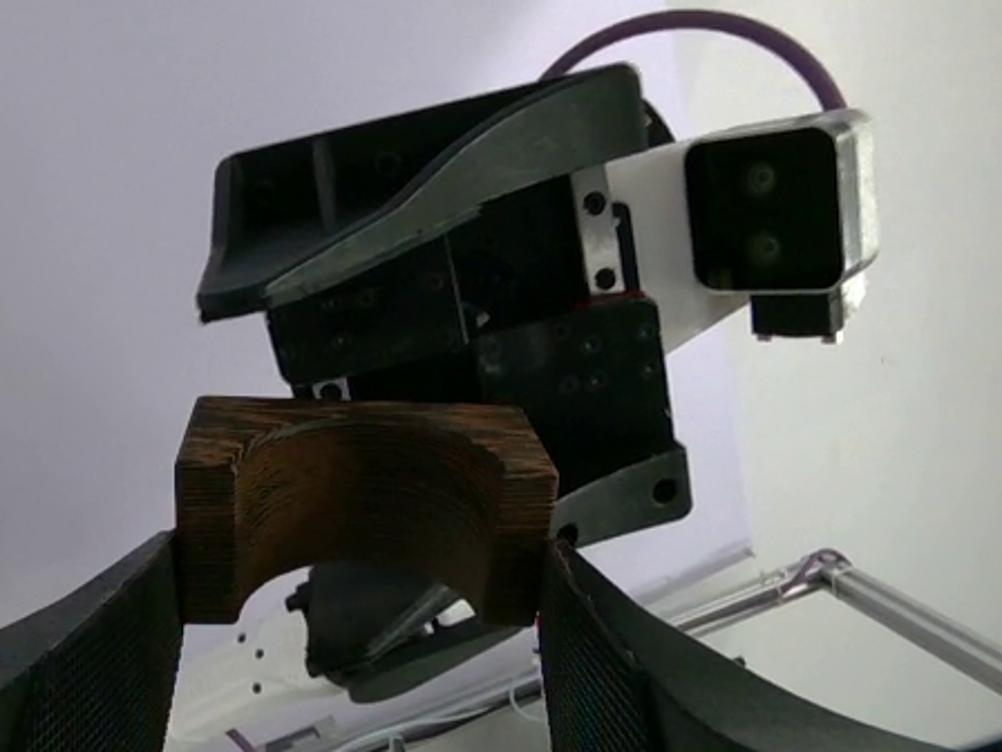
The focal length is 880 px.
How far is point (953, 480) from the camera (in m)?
1.178
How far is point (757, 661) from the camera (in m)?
1.197
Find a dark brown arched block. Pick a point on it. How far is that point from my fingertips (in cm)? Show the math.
Where the fingertips would meet: pixel (360, 548), depth ≈ 14.9 cm
Dark brown arched block: pixel (439, 493), depth ≈ 15.2 cm
Forward = object depth − fingertip depth = 15.2 − 14.9 = 0.3 cm
Right of the fingertips ≈ 1.4 cm
Down from the fingertips ≈ -0.9 cm
Distance = √(forward² + right² + down²) = √(0.3² + 1.4² + (-0.9)²) = 1.7 cm
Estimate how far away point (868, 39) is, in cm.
96.6
